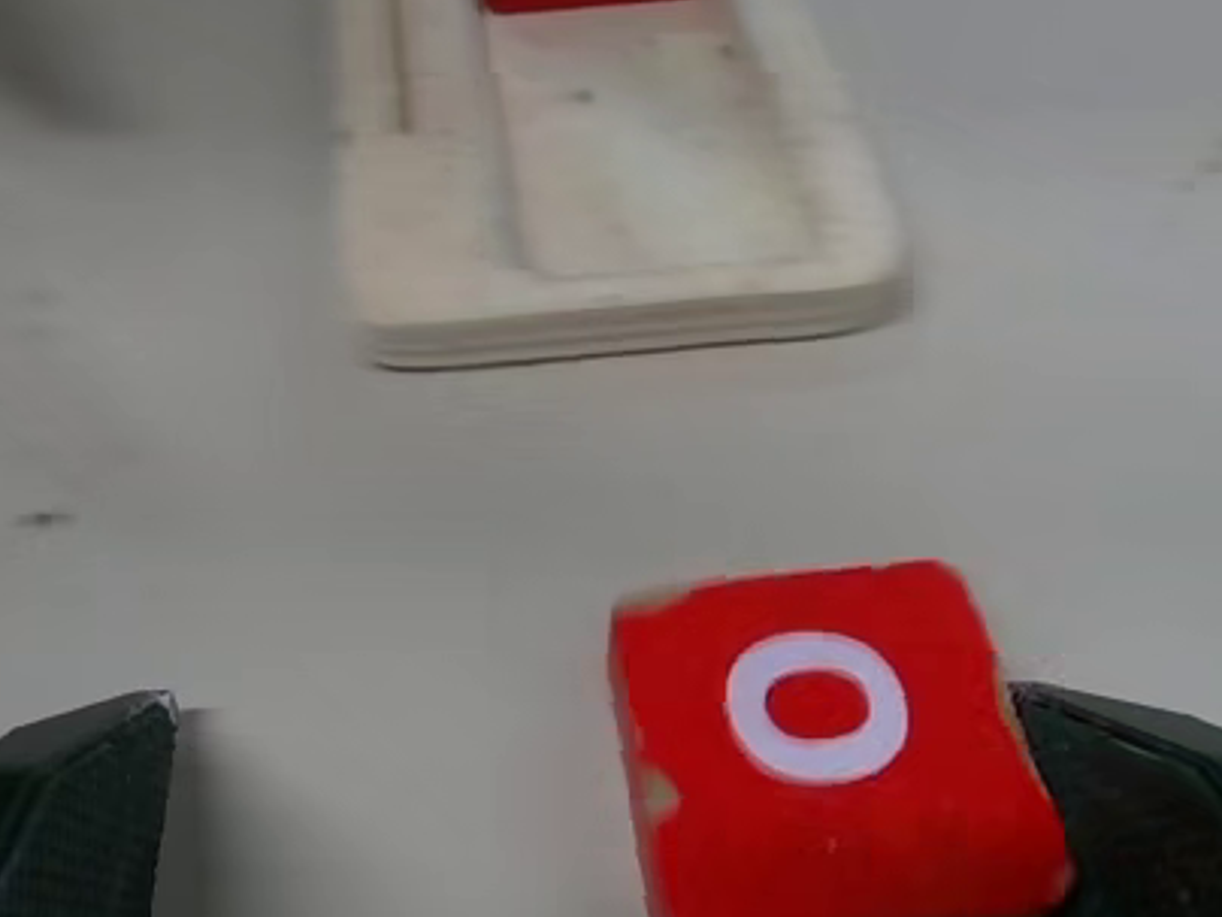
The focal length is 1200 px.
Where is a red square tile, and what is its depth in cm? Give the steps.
Position in the image: (836, 788)
Edge pixels: (633, 794), (1016, 737)
Size in the image = √((1016 − 633)² + (794 − 737)²) = 387 px
Actual size ≈ 2.9 cm
Distance = focal length × actual size ÷ size in the image = 1200 × 2.9 ÷ 387 = 9.0 cm
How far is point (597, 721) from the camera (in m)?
0.10
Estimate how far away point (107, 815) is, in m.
0.08
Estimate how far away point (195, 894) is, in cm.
9.8
